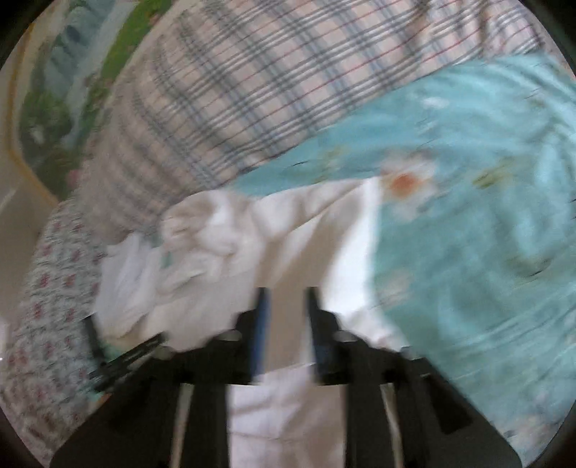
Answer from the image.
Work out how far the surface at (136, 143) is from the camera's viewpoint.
~14.6 inches
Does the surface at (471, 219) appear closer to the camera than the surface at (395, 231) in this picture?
yes
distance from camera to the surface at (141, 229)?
~23.0 inches
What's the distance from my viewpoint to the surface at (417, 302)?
~6.5 inches
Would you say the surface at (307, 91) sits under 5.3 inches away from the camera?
no
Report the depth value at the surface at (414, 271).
~7.3 inches
